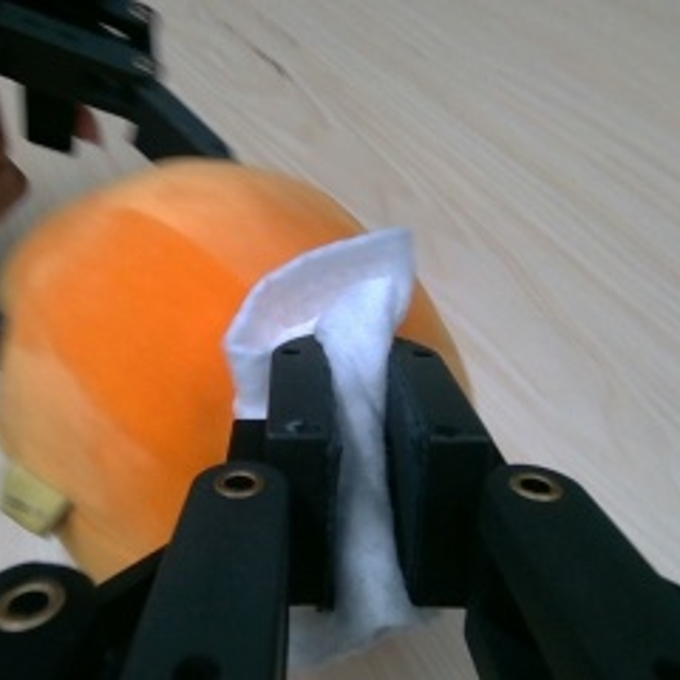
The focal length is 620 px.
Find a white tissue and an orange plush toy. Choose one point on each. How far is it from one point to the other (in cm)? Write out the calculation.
White tissue: pixel (332, 296), depth ≈ 11.5 cm
Orange plush toy: pixel (131, 276), depth ≈ 11.6 cm
Gap in the image plane ≈ 3.8 cm
Depth gap = 11.6 - 11.5 = 0.1 cm
Total distance = √(gap in the image plane² + depth gap²) = √(3.8² + 0.1²) = 3.8 cm
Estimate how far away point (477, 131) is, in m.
0.327
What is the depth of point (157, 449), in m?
0.102
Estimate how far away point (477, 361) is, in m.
0.235
